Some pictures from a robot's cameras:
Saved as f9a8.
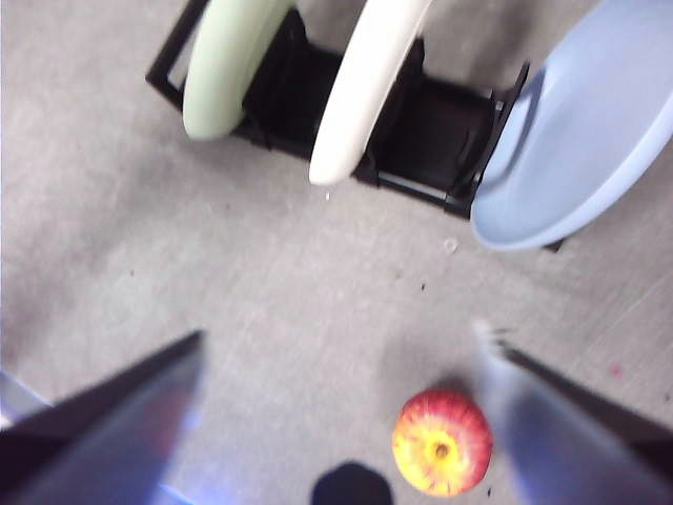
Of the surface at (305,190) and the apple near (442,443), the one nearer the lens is the apple near (442,443).
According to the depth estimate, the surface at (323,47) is 491mm from the camera.
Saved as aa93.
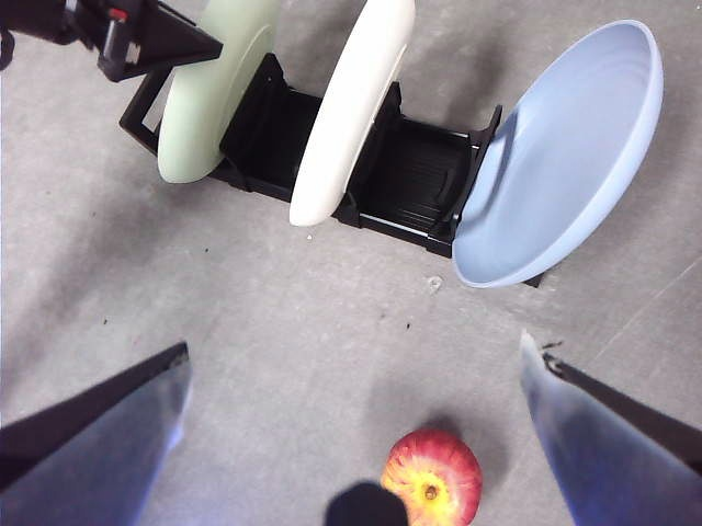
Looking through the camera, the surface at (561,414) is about 98mm away.
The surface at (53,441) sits 72mm from the camera.
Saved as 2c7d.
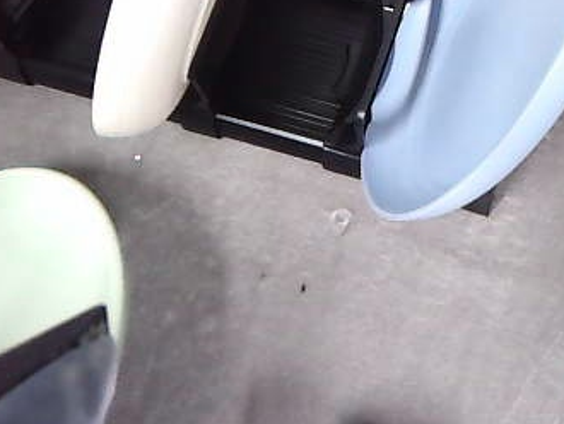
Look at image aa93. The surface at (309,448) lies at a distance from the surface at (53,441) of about 39mm.
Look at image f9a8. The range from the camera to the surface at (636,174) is 242mm.
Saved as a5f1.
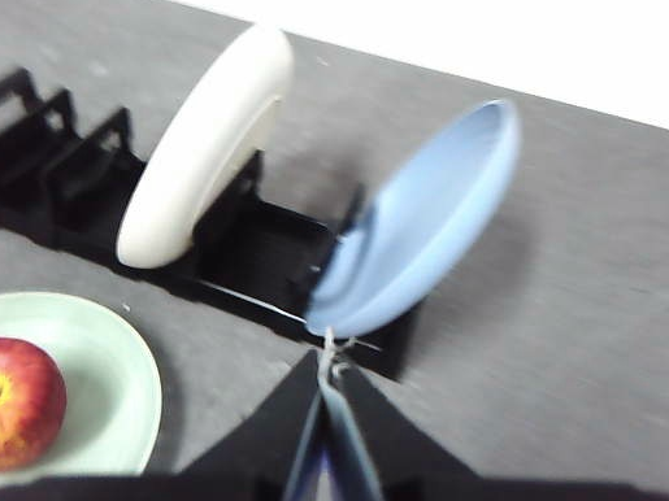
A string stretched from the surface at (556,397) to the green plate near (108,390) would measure 309mm.
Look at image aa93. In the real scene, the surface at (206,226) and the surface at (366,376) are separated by 222mm, point to point.
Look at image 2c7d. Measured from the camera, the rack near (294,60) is 461mm away.
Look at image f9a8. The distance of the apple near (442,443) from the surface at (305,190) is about 420mm.
